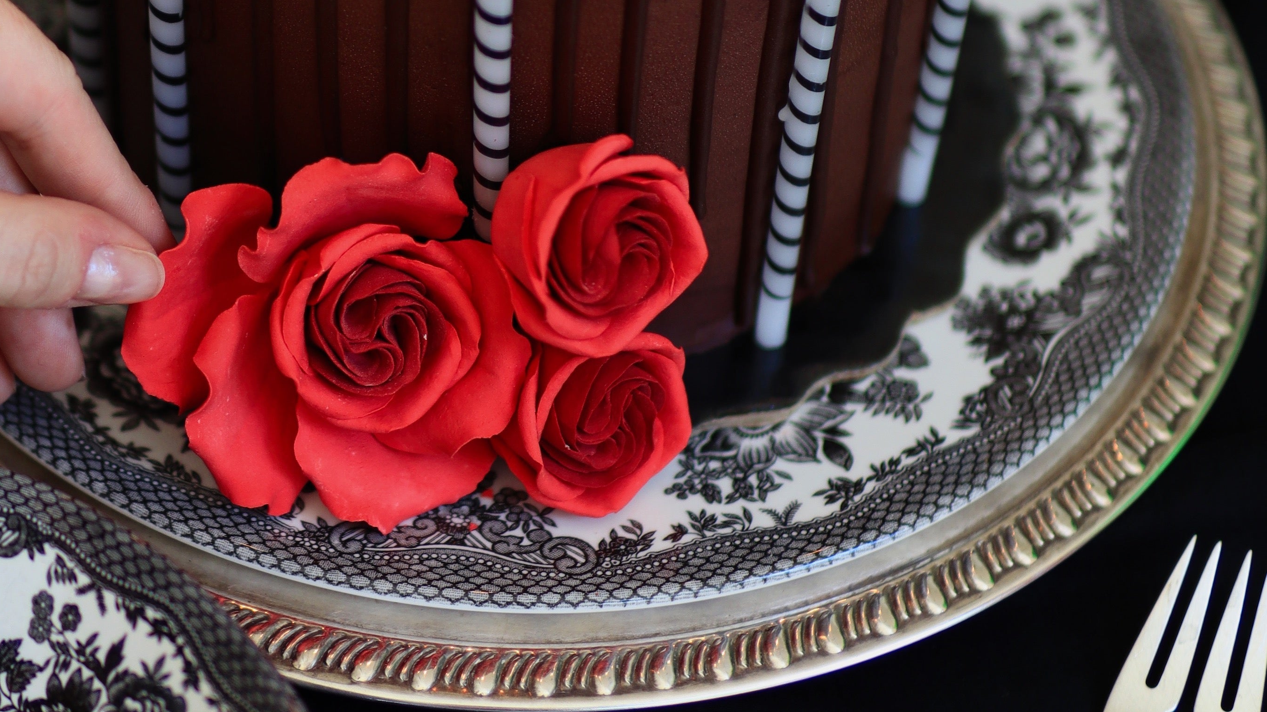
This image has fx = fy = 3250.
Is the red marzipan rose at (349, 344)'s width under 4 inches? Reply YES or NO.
YES
